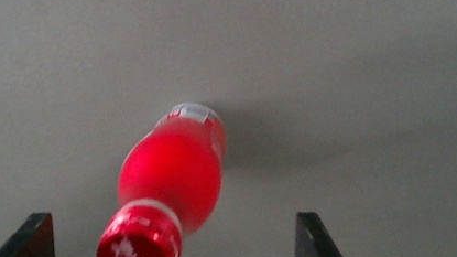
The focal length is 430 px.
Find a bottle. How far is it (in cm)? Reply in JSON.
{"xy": [171, 171], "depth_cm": 17.3}
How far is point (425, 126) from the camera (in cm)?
30.9
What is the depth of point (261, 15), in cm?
30.9
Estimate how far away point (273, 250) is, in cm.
32.1
